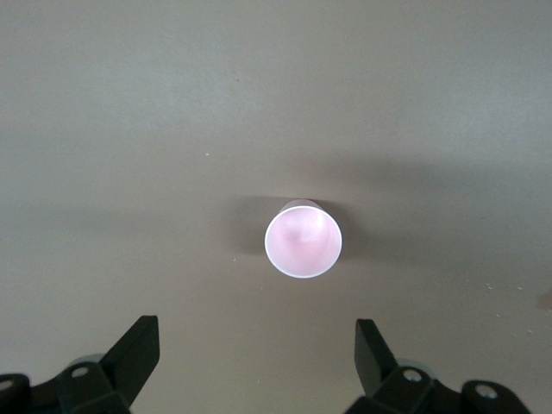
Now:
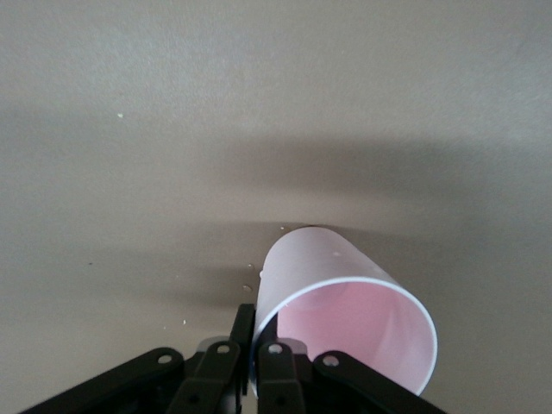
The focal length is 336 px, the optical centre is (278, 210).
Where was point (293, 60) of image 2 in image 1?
[289, 128]
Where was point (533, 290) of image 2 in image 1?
[417, 241]
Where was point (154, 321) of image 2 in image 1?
[219, 258]
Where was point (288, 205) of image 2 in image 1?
[288, 197]
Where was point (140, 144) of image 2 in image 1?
[216, 168]
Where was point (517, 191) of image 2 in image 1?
[402, 189]
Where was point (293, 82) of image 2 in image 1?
[289, 138]
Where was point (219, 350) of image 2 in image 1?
on the gripper
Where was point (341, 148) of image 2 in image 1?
[313, 169]
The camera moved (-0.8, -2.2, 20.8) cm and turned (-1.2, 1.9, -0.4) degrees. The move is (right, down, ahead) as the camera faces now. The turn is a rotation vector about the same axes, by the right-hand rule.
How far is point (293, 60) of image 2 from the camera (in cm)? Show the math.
Same point in image 1: (289, 128)
Lens distortion: small
Corrected for the turn = (289, 128) rotated by (1.2, -1.9, 0.4) degrees = (278, 121)
Parallax in y = 121 - 60 = 61 px
Pixels from centre = 121 - 210 = -89 px
Depth = (focal length * move down - pixels from centre * move ahead) / parallax = (336 * (-2.2) - (-89) * 20.8) / 61 = (-739.2 - (-1851.2)) / 61 = 1112 / 61 = 18.2 cm
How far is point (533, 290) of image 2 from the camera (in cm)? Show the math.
Same point in image 1: (417, 241)
Lens distortion: small
Corrected for the turn = (417, 241) rotated by (1.2, -1.9, 0.4) degrees = (404, 234)
Parallax in x = 404 - 533 = -129 px
Pixels from centre = 404 - 278 = 126 px
Depth = (focal length * move right - pixels from centre * move ahead) / parallax = (336 * (-0.8) - 126 * 20.8) / (-129) = (-268.8 - 2620.8) / (-129) = -2889.6 / (-129) = 22.4 cm
